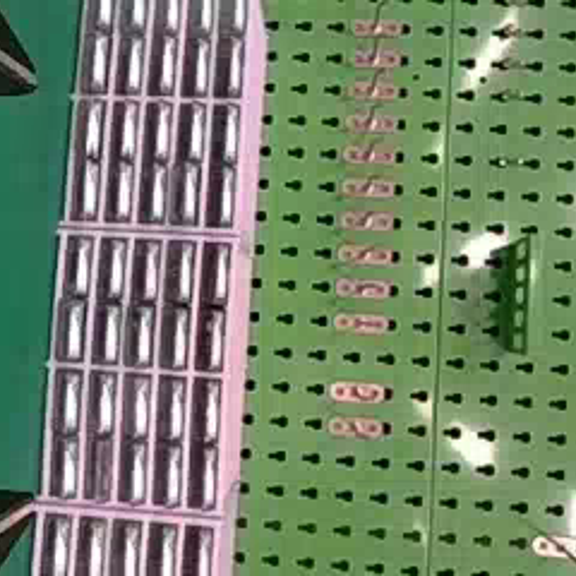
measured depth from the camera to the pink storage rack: 621mm
